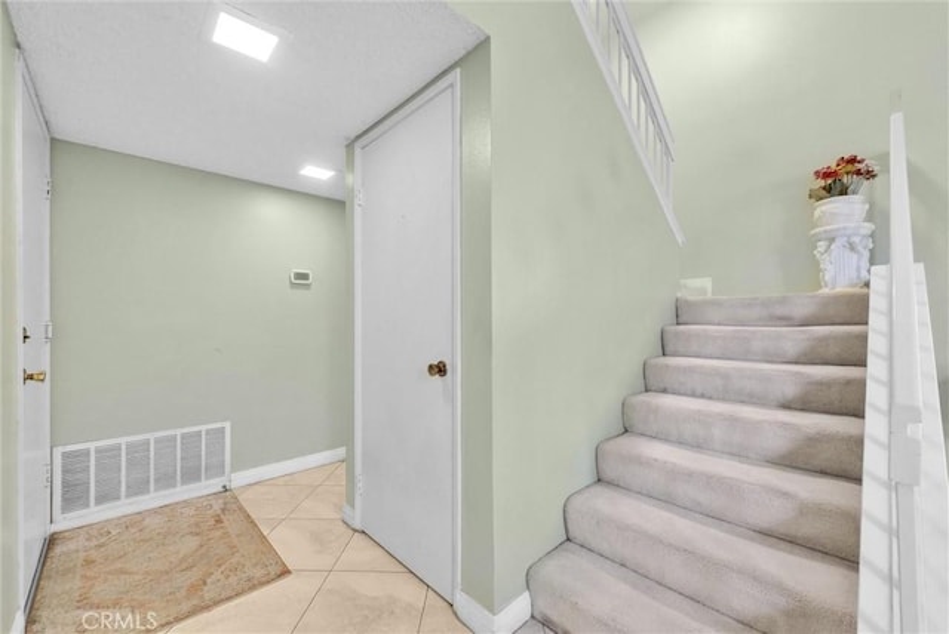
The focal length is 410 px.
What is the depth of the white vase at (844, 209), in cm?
265.2
